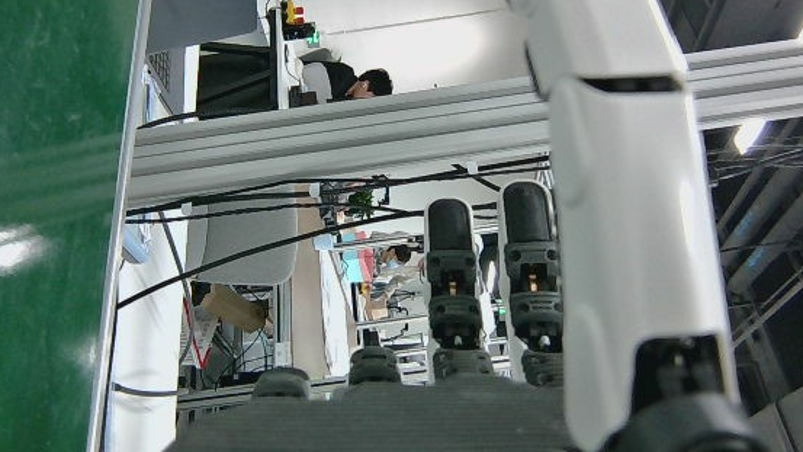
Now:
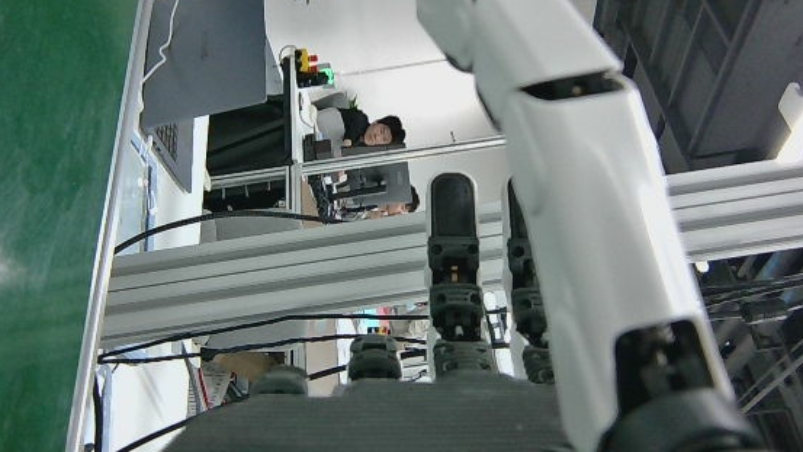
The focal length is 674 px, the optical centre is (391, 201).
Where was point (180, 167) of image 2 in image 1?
[173, 99]
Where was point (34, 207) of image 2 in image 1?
[87, 31]
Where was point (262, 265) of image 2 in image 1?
[264, 136]
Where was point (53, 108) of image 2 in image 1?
out of view
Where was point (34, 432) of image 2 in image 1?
[93, 205]
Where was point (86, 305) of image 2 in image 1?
[125, 128]
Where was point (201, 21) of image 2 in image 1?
out of view
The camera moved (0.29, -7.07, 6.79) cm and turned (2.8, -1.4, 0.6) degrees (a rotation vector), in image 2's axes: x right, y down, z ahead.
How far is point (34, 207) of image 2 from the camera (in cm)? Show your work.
Match in image 1: (87, 31)
Lens distortion: small
Without the rotation = (87, 31) rotated by (-2.8, 1.4, -0.6) degrees = (108, 70)
Shift in y = 70 - 207 = -137 px
Pixels from centre = 70 - 201 = -131 px
Depth = (focal length × move down - pixels from centre × move ahead) / shift = (674 × (-7.07) - (-131) × 6.79) / (-137) = (-4765.18 - (-889.49)) / (-137) = -3875.69 / (-137) = 28.3 cm
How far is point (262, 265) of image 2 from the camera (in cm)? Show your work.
Match in image 1: (264, 136)
Lens distortion: small
Without the rotation = (264, 136) rotated by (-2.8, 1.4, -0.6) degrees = (281, 171)
Shift in y = 171 - 265 = -94 px
Pixels from centre = 171 - 201 = -30 px
Depth = (focal length × move down - pixels from centre × move ahead) / shift = (674 × (-7.07) - (-30) × 6.79) / (-94) = (-4765.18 - (-203.7)) / (-94) = -4561.48 / (-94) = 48.5 cm
